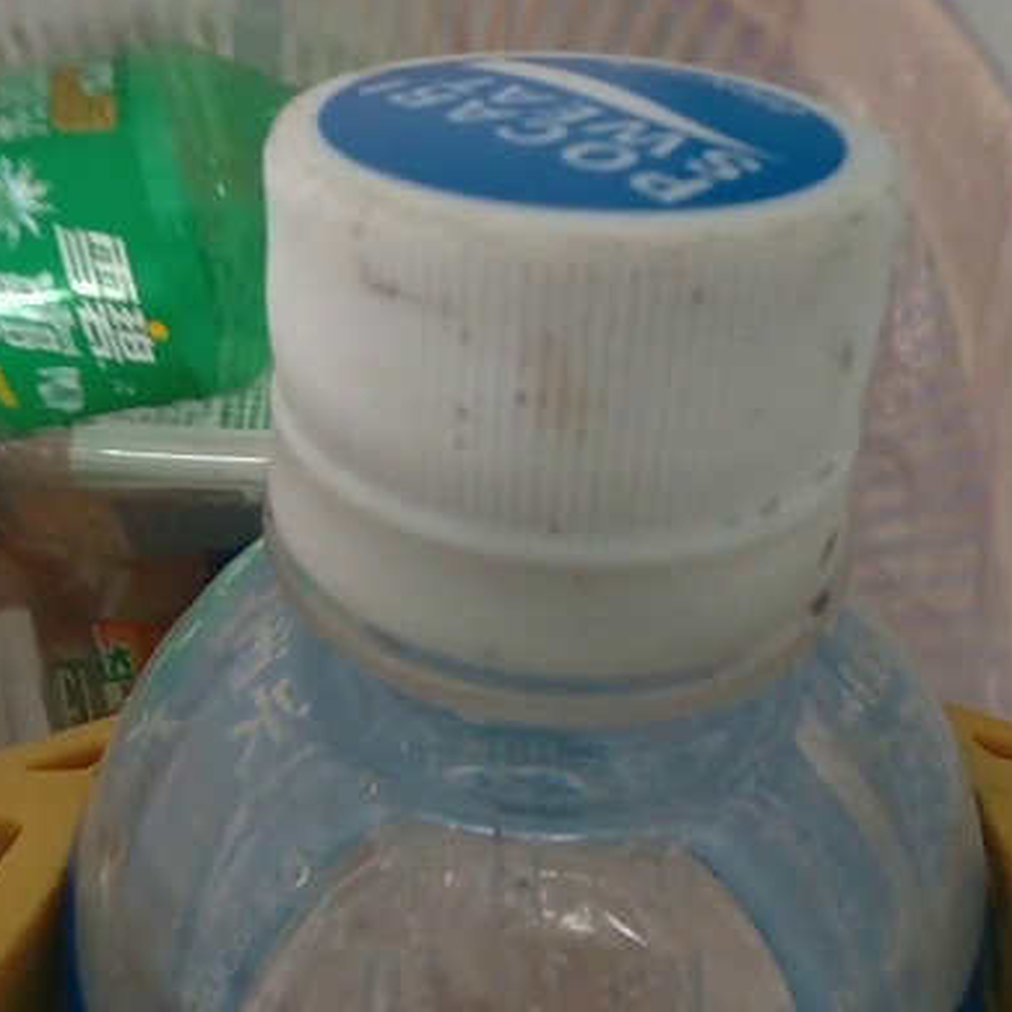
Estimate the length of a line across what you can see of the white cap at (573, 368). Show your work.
True span ≈ 3.5 cm
Endpoints: (277, 368), (870, 368)
Apparent span = 870 − 277 = 593 px
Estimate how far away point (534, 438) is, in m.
0.053
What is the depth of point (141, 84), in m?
0.157
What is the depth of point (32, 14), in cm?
16.3
